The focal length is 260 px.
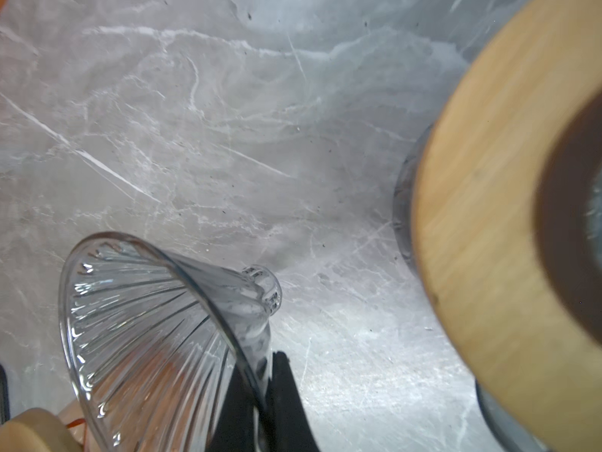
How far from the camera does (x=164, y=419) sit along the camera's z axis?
0.117 metres

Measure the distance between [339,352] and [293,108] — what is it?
6.29 inches

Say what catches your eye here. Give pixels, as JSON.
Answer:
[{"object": "wooden ring", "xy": [484, 234]}, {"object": "dripper", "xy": [148, 326]}]

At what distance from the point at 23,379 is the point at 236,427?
1.513ft

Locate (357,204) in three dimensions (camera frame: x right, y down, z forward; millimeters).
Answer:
(35, -13, 170)

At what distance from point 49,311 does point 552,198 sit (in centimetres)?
43.3

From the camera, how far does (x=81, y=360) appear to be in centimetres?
10.7

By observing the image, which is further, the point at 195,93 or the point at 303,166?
the point at 195,93

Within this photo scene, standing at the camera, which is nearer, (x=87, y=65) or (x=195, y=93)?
(x=195, y=93)

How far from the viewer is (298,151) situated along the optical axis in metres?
0.179

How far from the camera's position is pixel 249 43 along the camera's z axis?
0.185 metres

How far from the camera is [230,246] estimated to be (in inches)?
7.84

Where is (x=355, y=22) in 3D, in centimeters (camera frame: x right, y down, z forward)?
(3.3, -12.0, 16.4)

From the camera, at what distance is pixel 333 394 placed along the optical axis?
0.182 m

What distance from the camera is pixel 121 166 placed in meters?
0.230

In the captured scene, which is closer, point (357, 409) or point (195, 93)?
point (357, 409)

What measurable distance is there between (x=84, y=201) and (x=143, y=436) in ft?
0.795

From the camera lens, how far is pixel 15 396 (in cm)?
31.5
